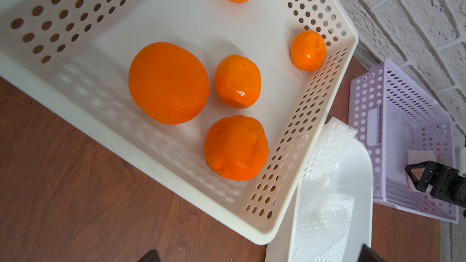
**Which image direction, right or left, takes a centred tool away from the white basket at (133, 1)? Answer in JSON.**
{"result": "right"}

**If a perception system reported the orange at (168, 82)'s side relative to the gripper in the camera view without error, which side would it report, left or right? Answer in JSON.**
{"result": "left"}

